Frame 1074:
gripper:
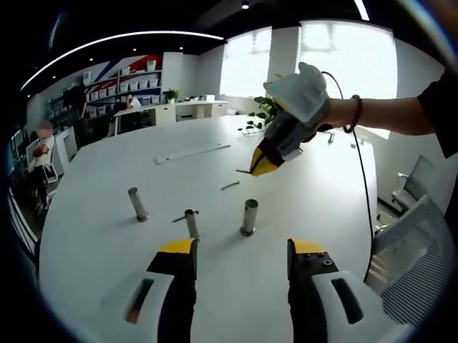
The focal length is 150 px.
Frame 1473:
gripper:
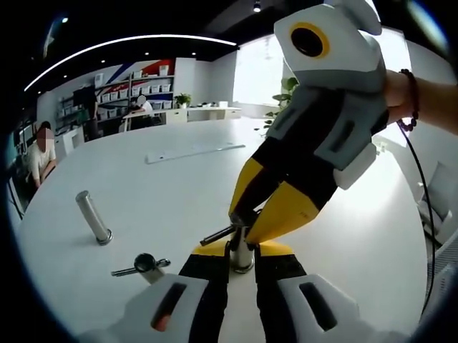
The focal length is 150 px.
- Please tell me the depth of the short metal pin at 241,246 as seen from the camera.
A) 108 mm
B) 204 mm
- A
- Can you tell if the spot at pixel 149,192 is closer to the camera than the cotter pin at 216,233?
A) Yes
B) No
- B
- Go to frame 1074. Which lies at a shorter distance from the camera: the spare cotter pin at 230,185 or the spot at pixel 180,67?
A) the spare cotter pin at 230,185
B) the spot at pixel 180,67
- A
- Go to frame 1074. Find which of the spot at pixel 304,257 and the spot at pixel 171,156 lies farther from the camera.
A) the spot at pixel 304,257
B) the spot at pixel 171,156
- B
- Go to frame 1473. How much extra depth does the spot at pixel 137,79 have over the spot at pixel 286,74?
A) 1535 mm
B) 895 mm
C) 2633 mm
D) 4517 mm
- B
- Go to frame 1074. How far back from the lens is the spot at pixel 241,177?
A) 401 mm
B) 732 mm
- A
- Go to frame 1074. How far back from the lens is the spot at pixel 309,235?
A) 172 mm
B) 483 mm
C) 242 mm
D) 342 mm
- C
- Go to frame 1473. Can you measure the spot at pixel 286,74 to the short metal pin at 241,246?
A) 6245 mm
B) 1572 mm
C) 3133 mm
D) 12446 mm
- C
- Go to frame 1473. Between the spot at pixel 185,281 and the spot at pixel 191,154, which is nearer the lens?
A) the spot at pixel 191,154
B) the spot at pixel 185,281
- B
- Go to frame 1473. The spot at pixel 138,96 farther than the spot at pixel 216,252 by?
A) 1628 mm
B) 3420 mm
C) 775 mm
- B
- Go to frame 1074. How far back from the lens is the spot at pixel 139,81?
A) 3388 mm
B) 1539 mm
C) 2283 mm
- A
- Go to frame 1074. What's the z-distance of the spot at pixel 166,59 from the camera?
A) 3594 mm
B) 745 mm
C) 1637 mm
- A
